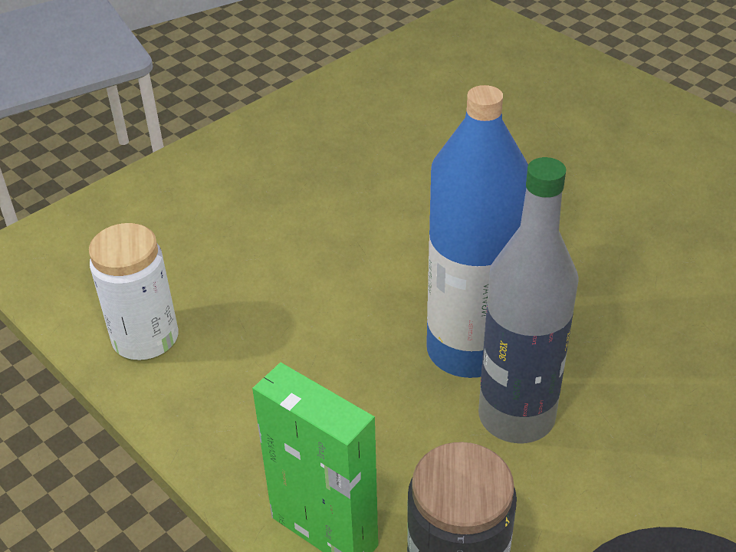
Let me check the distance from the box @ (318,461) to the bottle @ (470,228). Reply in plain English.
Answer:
The box @ (318,461) and the bottle @ (470,228) are 9.9 inches apart.
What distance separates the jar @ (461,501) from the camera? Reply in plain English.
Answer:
From the lens, the jar @ (461,501) is about 31.8 inches away.
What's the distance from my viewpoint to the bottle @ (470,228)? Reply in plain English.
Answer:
In this image, the depth of the bottle @ (470,228) is roughly 35.9 inches.
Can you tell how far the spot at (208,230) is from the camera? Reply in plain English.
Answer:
From the viewpoint of this photo, the spot at (208,230) is 48.3 inches away.
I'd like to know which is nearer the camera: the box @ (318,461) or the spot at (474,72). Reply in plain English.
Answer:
Of the box @ (318,461) and the spot at (474,72), the one in front from the camera's view is the box @ (318,461).
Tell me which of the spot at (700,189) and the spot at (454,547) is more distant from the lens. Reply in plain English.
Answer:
Between the spot at (700,189) and the spot at (454,547), the one lying at greater depth is the spot at (700,189).
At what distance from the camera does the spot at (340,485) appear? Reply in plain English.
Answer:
The spot at (340,485) is at a depth of 31.9 inches.
